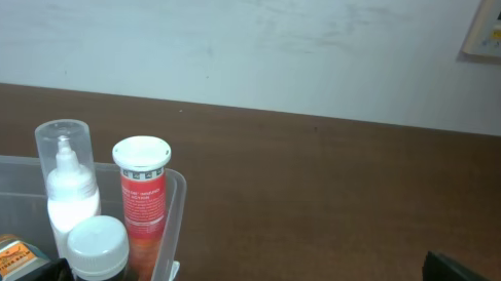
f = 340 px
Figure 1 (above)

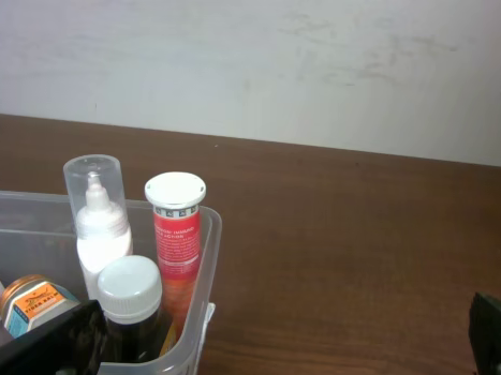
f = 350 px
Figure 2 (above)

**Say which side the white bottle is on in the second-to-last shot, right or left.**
left

